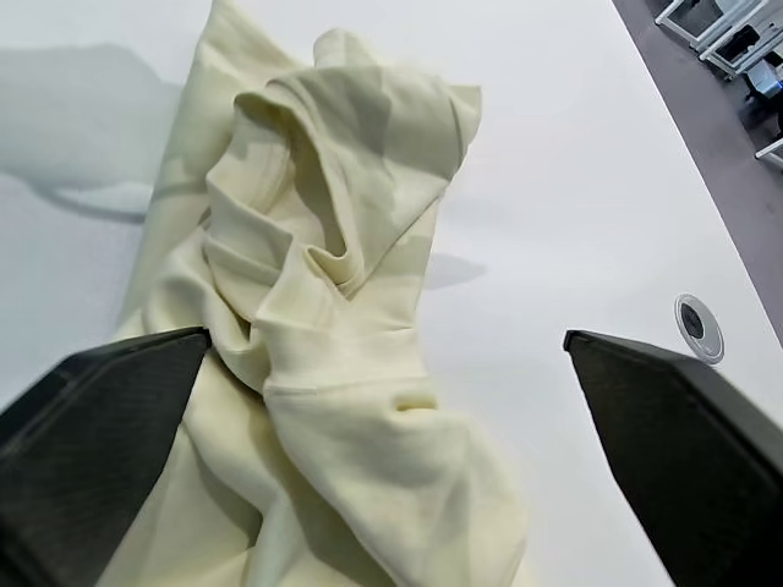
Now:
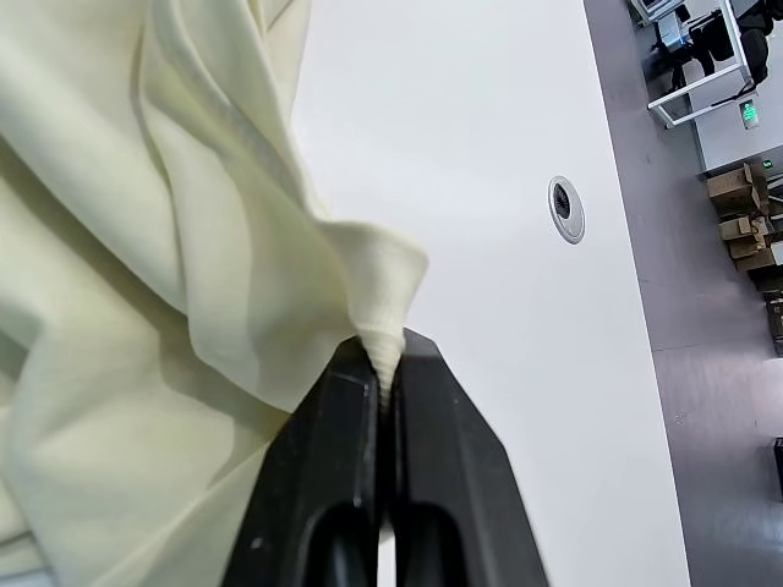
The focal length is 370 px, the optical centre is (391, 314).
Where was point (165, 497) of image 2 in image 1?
out of view
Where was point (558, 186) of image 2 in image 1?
[685, 306]
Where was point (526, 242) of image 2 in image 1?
hidden
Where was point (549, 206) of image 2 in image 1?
[679, 327]
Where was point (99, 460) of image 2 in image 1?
out of view
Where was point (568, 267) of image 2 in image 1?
hidden
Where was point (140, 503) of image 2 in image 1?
out of view
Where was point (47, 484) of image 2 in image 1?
out of view
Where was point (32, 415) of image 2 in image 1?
out of view
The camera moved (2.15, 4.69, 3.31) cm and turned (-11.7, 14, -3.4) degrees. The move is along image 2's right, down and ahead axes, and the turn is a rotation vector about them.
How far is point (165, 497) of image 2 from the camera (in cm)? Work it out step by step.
In image 1: out of view, so can't triangulate
Depth: about 10.6 cm
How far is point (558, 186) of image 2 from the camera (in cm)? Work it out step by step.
In image 1: (685, 306)
Lens distortion: small
Without the rotation = (685, 306) rotated by (11.7, -14, 3.4) degrees = (565, 248)
Disparity in y = 248 - 186 = 62 px
Pixels from centre = 248 - 314 = -66 px
Depth = (focal length * move down - pixels from centre * move ahead) / disparity = (370 * 4.69 - (-66) * 3.31) / 62 = (1735.3 - (-218.46)) / 62 = 1953.76 / 62 = 31.5 cm
